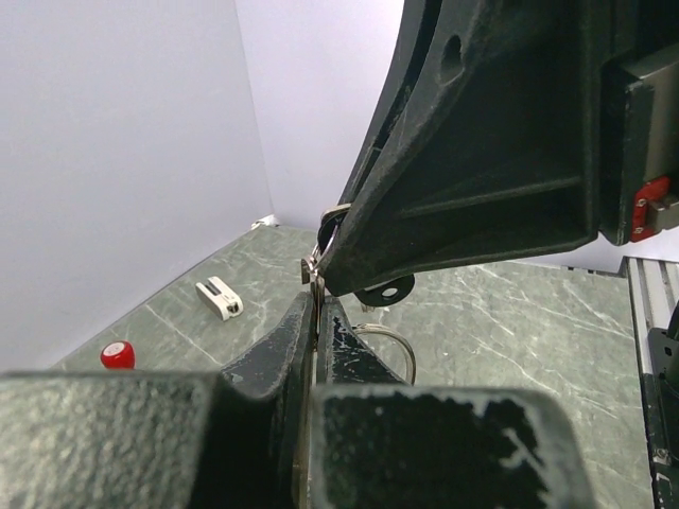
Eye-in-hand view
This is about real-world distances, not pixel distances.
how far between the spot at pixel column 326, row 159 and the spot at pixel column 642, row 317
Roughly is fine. 596 mm
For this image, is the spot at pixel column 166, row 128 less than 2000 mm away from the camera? yep
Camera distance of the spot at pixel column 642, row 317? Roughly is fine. 549 mm
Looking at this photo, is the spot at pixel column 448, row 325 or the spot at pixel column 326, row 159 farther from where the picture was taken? the spot at pixel column 326, row 159
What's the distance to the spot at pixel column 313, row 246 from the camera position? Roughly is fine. 819 mm
